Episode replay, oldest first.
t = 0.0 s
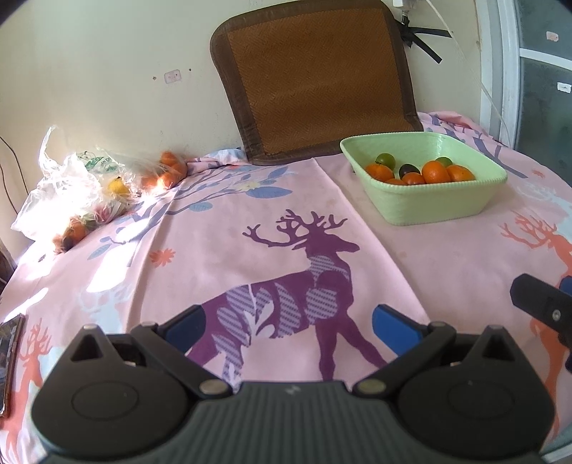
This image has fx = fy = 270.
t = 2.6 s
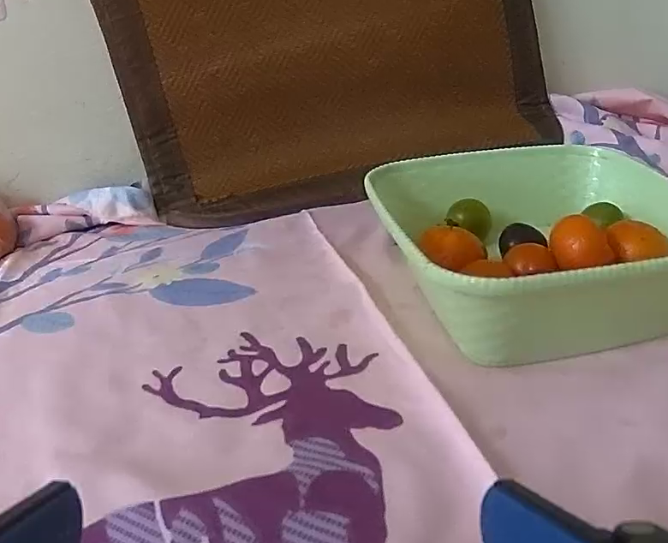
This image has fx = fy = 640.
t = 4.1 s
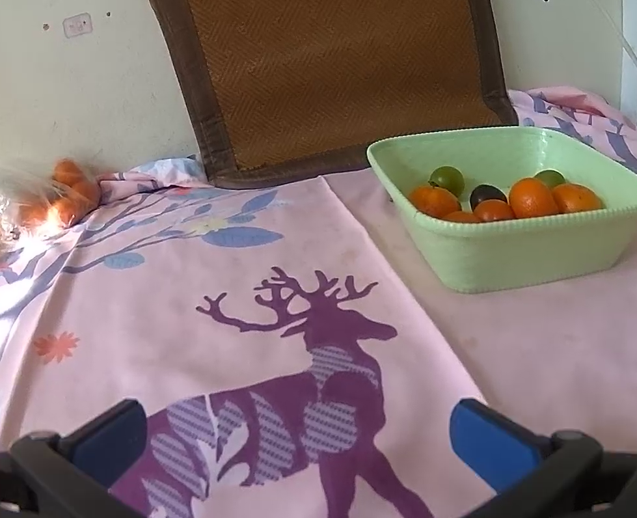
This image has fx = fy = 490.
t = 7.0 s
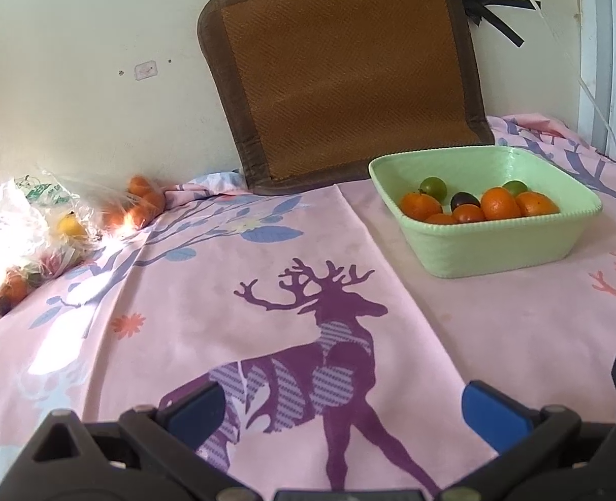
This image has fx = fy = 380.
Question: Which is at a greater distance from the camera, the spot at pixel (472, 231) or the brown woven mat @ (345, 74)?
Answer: The brown woven mat @ (345, 74).

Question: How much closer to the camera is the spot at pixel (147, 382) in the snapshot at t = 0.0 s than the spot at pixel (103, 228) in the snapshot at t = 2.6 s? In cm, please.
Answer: 46.9 cm.

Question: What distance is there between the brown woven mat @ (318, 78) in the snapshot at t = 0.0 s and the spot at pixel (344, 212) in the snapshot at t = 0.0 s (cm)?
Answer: 32.5 cm.

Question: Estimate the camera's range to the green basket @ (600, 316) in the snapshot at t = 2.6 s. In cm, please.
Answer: 25.6 cm.

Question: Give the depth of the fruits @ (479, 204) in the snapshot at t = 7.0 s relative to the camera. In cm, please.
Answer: 28.4 cm.

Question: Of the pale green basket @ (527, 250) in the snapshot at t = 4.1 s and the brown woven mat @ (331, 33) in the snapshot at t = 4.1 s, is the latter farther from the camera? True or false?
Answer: True.

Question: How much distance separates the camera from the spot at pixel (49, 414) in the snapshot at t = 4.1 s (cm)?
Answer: 21.7 cm.

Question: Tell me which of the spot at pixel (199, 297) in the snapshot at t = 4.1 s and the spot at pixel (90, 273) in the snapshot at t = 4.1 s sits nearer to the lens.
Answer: The spot at pixel (199, 297) in the snapshot at t = 4.1 s.

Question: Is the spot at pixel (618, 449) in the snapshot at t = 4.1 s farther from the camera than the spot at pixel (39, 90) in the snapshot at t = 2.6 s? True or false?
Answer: False.

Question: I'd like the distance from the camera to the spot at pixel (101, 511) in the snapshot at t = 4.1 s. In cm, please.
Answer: 6.2 cm.

